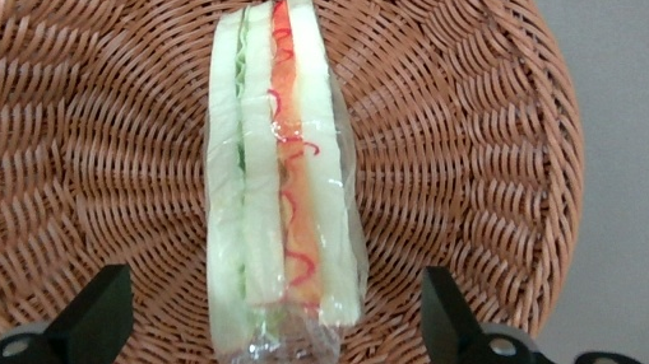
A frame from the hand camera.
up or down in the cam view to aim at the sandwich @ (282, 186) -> up
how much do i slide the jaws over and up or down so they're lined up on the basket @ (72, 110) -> 12cm to the left, 4cm up
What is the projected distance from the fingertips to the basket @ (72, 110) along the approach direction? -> 11cm
